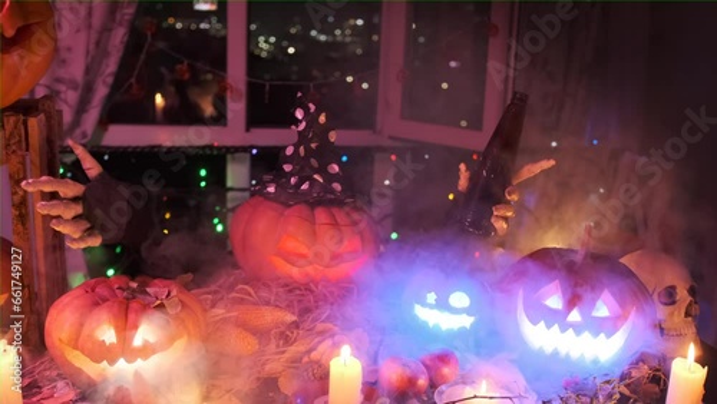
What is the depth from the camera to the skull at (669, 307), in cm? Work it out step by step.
Edge pixels: (648, 249), (697, 353)
True size across the view ≈ 25.3 cm
Apparent size = √((697 - 648)² + (353 - 249)²) = 115 px
Focal length ≈ 730 px
Depth = focal length · true size / apparent size = 730 · 25.3 / 115 = 160.6 cm
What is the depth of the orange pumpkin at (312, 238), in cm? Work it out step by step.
Edge pixels: (229, 232), (377, 249)
True size across the view ≈ 35.1 cm
Apparent size = √((377 - 229)² + (249 - 232)²) = 149 px
Depth = focal length · true size / apparent size = 730 · 35.1 / 149 = 172.0 cm
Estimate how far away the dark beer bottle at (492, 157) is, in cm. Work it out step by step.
Edge pixels: (521, 92), (472, 233)
True size across the view ≈ 33.9 cm
Apparent size = √((521 - 472)² + (233 - 92)²) = 149 px
Depth = focal length · true size / apparent size = 730 · 33.9 / 149 = 166.1 cm
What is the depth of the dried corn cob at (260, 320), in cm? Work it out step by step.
Edge pixels: (233, 314), (297, 319)
True size across the view ≈ 13.3 cm
Apparent size = √((297 - 233)² + (319 - 314)²) = 64 px
Depth = focal length · true size / apparent size = 730 · 13.3 / 64 = 151.7 cm
